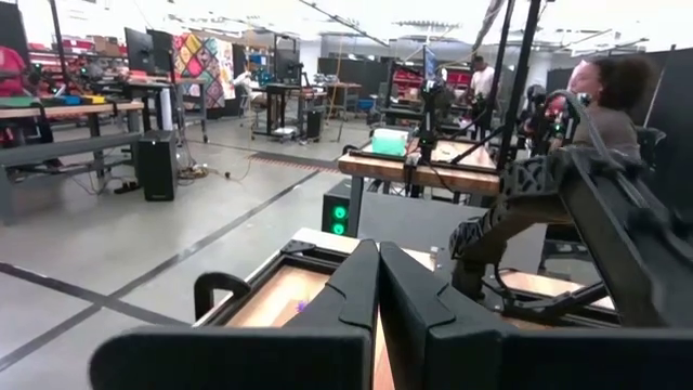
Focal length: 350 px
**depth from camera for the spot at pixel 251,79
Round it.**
595 cm

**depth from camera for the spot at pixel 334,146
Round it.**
574 cm

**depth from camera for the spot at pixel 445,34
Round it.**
497 cm

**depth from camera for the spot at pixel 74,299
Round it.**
188 cm

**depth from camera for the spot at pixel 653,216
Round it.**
21 cm

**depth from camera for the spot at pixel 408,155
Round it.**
182 cm

